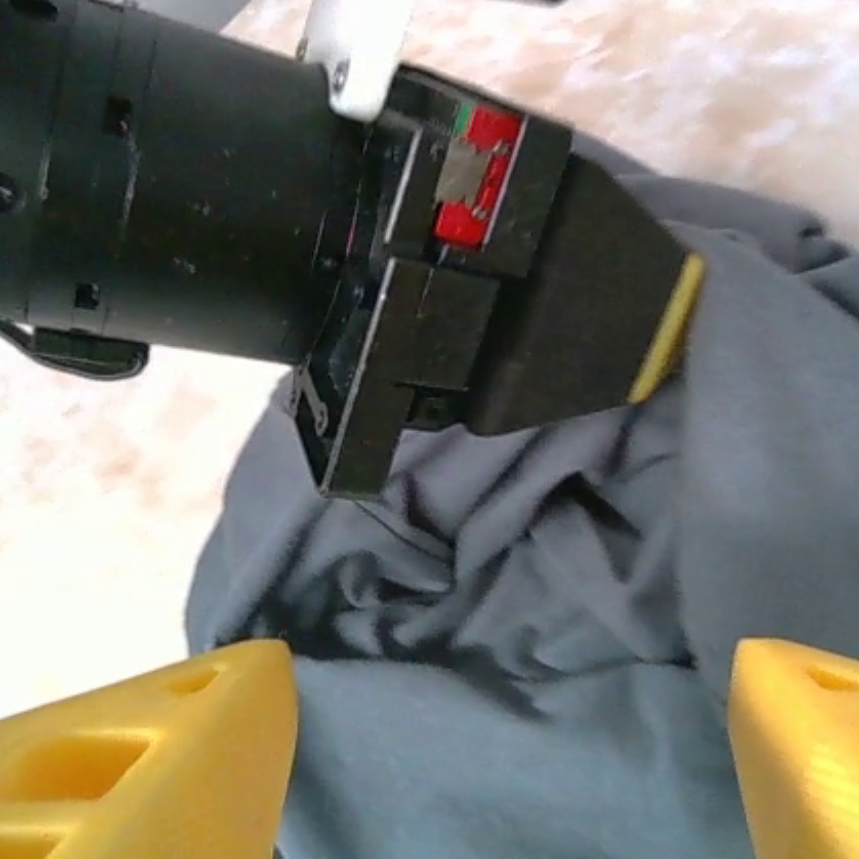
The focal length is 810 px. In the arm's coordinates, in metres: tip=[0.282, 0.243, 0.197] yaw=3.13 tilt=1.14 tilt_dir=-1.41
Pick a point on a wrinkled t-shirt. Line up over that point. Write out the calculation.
Wrinkled t-shirt: at (837, 491)
Spot straight below the gripper: (715, 842)
Offset right in the image ≈ 0.045 m
Offset up in the image ≈ 0.054 m
Image right, in the arm's axes = (cos(yaw), sin(yaw)) = (cos(3.13), sin(3.13)) = (-1.000, 0.012)
Image up, in the arm's axes = (-sin(yaw), cos(yaw)) = (-0.012, -1.000)
Move = offset right × image right + offset up × image up = 0.045 × (-1.000, 0.012) + 0.054 × (-0.012, -1.000) = (-0.046, -0.053) m
Target = tip + move = (0.282, 0.243) + (-0.046, -0.053) = (0.236, 0.190) m
Length of the move = √((-0.046)² + (-0.053)²) = 0.070 m
Lined up before moving (within 0.02 m)? 0.070 ≥ 0.02, so no
